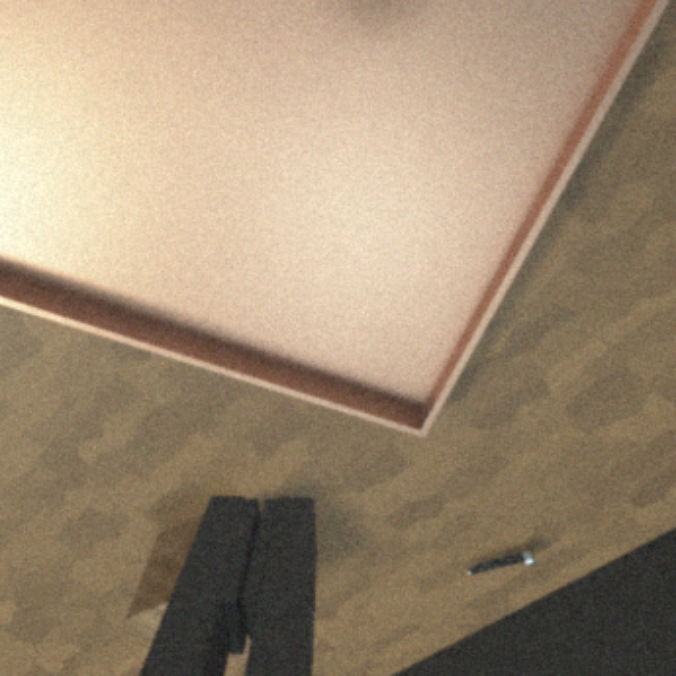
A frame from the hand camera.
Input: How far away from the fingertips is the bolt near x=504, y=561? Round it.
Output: approx. 19 cm
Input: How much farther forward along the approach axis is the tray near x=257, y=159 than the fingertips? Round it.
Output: approx. 11 cm
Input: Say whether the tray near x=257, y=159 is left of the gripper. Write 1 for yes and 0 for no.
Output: 1
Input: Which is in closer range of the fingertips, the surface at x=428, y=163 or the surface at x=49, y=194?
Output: the surface at x=428, y=163
